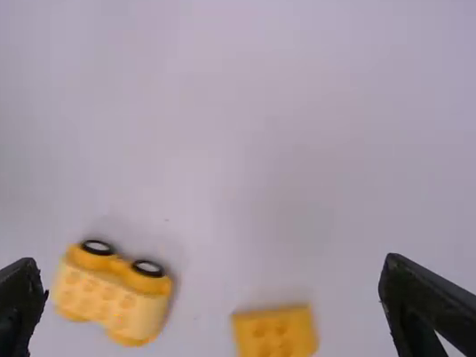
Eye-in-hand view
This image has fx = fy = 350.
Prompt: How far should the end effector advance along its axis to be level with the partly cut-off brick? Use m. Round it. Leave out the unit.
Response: 0.10

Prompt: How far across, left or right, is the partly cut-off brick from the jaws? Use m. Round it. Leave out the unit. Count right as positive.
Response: +0.05

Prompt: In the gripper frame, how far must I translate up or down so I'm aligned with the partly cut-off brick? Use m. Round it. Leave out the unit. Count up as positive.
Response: -0.16

